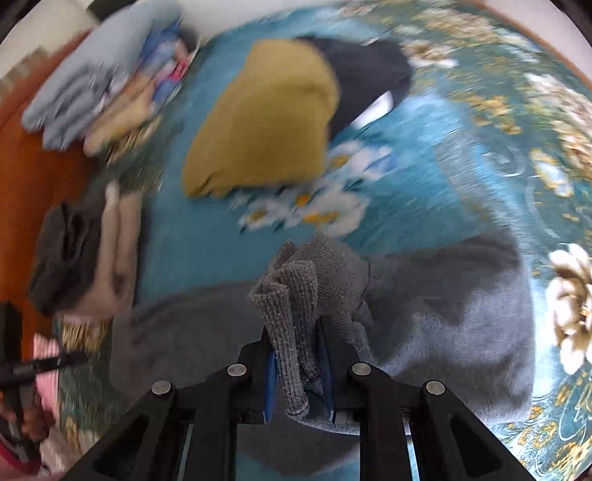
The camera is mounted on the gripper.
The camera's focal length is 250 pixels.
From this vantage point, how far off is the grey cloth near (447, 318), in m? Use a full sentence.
The depth of the grey cloth near (447, 318) is 0.166 m.
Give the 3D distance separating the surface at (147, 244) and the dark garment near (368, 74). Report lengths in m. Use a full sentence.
The surface at (147, 244) and the dark garment near (368, 74) are 0.481 m apart.
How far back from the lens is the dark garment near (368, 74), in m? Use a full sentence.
The range from the camera to the dark garment near (368, 74) is 0.311 m.
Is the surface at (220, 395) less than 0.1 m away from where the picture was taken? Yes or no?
Yes.
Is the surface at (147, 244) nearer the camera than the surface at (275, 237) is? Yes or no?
No.
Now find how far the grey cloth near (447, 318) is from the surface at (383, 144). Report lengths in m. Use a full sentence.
The grey cloth near (447, 318) lies at a distance from the surface at (383, 144) of about 0.241 m.
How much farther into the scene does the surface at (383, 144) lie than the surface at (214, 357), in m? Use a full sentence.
The additional distance from the camera to the surface at (383, 144), beyond the surface at (214, 357), is 0.064 m.
